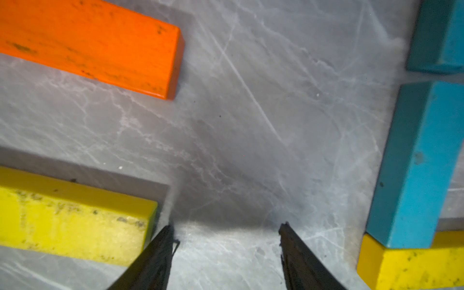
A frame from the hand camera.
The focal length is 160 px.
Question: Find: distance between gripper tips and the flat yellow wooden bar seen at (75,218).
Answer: 7.7 cm

